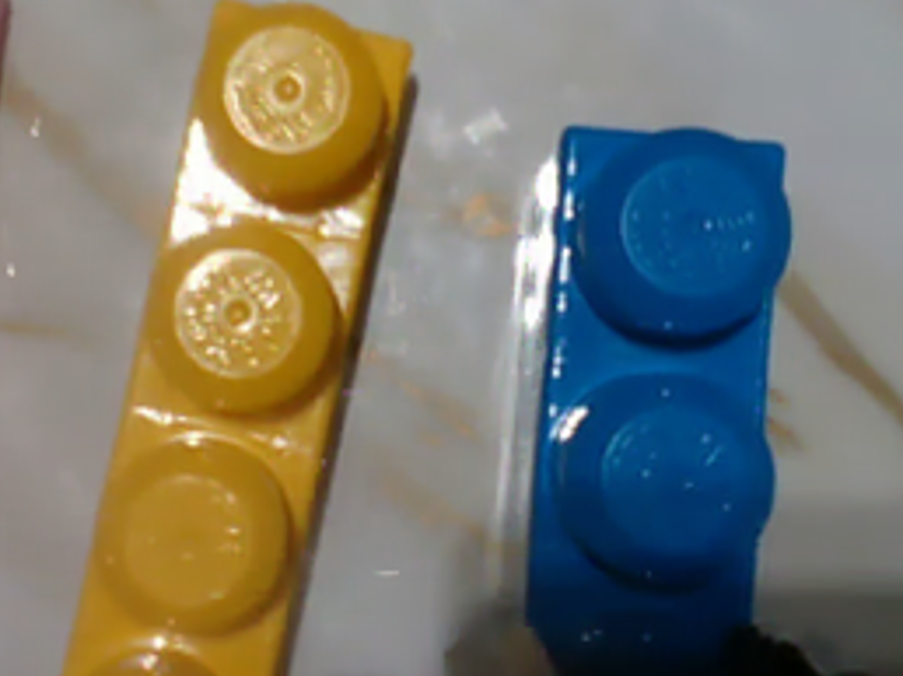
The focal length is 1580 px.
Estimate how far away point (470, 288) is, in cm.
25.8
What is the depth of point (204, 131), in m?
0.231
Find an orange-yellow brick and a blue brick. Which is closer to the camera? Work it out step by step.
Orange-yellow brick: at (253, 309), depth ≈ 22.2 cm
Blue brick: at (673, 222), depth ≈ 19.4 cm
Comparison: 19.4 < 22.2
Closer to the camera: blue brick
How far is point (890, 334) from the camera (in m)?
0.257
